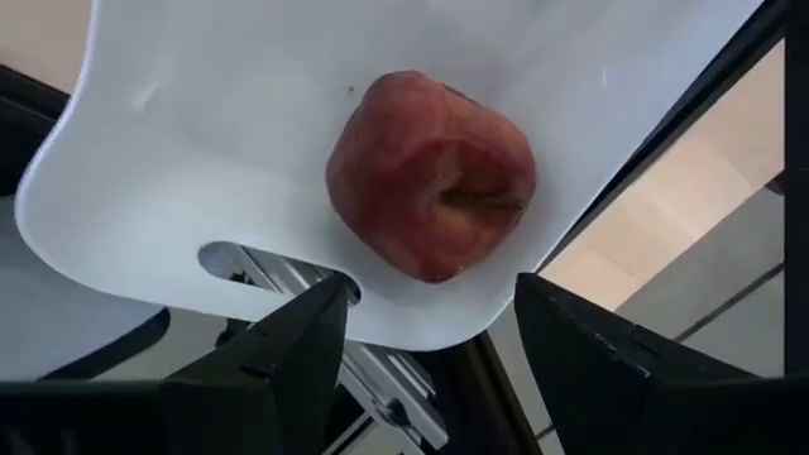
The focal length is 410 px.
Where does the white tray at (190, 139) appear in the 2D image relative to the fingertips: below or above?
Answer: above
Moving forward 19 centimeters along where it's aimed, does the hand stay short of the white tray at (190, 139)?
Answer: no
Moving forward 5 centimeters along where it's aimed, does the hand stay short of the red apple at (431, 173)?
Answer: no
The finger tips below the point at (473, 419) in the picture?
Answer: no
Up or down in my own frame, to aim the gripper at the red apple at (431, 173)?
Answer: up
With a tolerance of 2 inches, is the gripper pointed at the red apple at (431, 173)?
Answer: yes
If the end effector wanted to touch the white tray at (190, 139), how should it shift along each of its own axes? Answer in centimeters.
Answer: left 9.9 centimeters / up 3.0 centimeters / forward 7.6 centimeters
